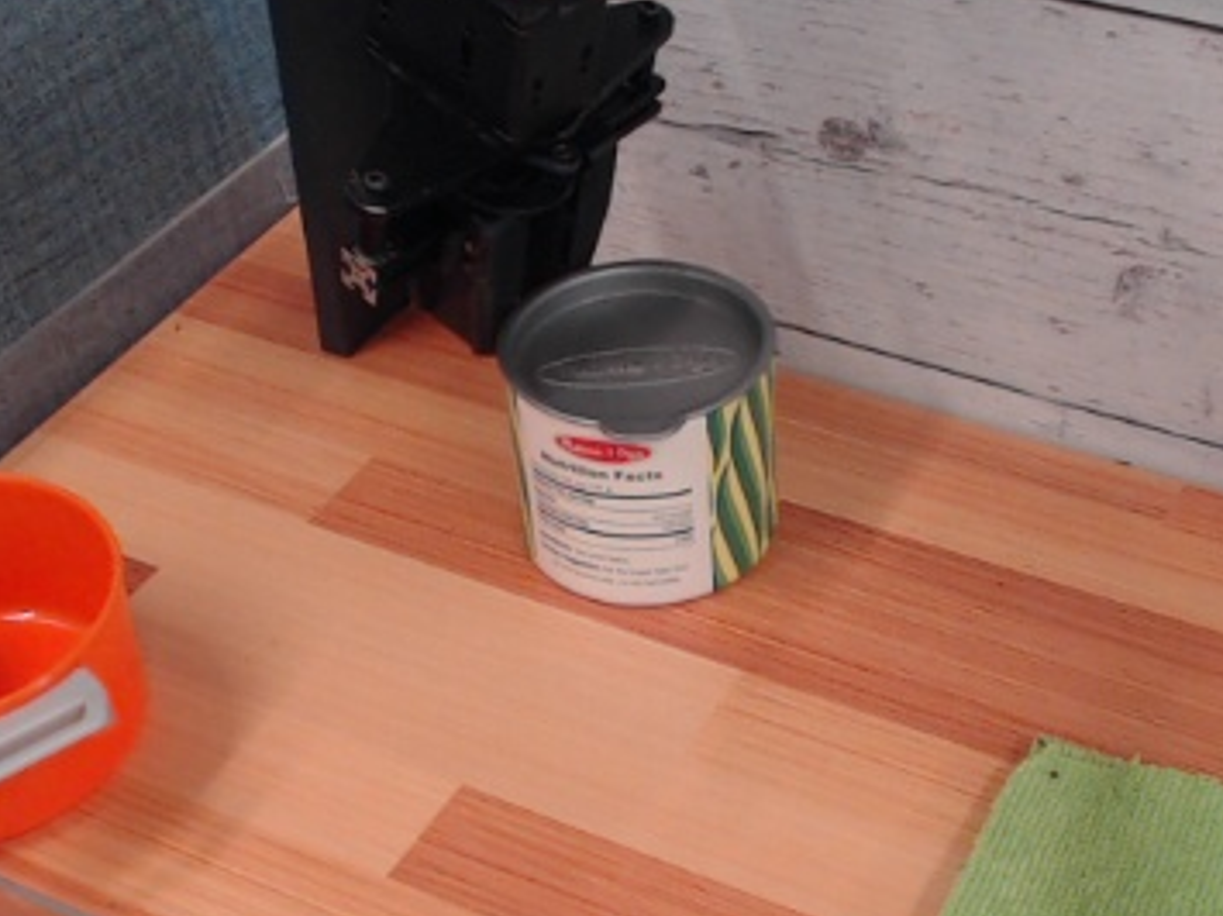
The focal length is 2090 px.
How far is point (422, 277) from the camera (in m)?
0.514
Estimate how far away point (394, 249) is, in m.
0.470
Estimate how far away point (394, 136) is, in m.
0.464
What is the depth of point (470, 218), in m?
0.475
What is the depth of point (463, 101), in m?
0.471
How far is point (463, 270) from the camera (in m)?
0.489
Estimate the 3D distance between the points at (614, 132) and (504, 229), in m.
0.042
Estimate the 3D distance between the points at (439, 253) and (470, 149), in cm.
2.7
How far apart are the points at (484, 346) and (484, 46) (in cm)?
8.1
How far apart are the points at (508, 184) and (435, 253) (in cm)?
2.5
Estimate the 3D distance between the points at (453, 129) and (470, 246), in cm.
2.7
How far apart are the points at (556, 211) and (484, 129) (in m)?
0.048
